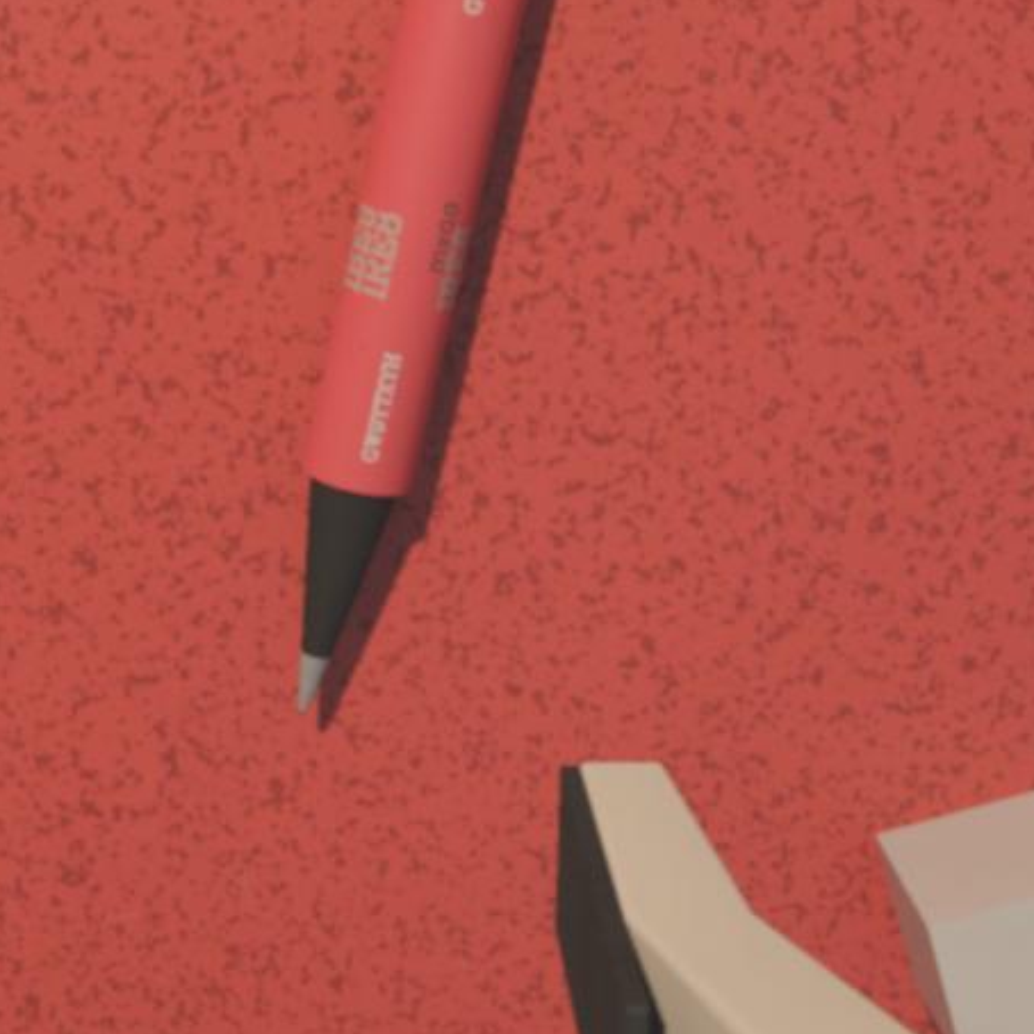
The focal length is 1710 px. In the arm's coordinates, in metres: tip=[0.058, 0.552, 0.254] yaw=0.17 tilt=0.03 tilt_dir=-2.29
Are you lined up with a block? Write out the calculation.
Block: at (1021, 937)
Going straight down, the gripper lands at: (241, 392)
Offset right in the picture ≈ 0.123 m
Offset up in the picture ≈ -0.080 m
Picture right, in the arm's axes = (cos(yaw), sin(yaw)) = (cos(0.17), sin(0.17)) = (0.986, 0.169)
Picture up, in the arm's axes = (-sin(yaw), cos(yaw)) = (-0.169, 0.986)
Move = offset right · picture right + offset up · picture up = 0.123 · (0.986, 0.169) + (-0.080) · (-0.169, 0.986) = (0.135, -0.058) m
New position = tip + move = (0.058, 0.552) + (0.135, -0.058) = (0.193, 0.494) m
Distance to move = √(0.135² + (-0.058)²) = 0.147 m
Lined up (within 0.02 m)? 0.147 ≥ 0.02, so no
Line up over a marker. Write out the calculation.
Marker: at (399, 288)
Going straight down, the gripper lands at: (241, 392)
Offset right in the picture ≈ 0.026 m
Offset up in the picture ≈ 0.019 m
Picture right, in the arm's axes = (cos(yaw), sin(yaw)) = (cos(0.17), sin(0.17)) = (0.986, 0.169)
Picture up, in the arm's axes = (-sin(yaw), cos(yaw)) = (-0.169, 0.986)
Move = offset right · picture right + offset up · picture up = 0.026 · (0.986, 0.169) + 0.019 · (-0.169, 0.986) = (0.022, 0.023) m
New position = tip + move = (0.058, 0.552) + (0.022, 0.023) = (0.080, 0.575) m
Distance to move = √(0.022² + 0.023²) = 0.032 m
Lined up before moving (within 0.02 m)? 0.032 ≥ 0.02, so no
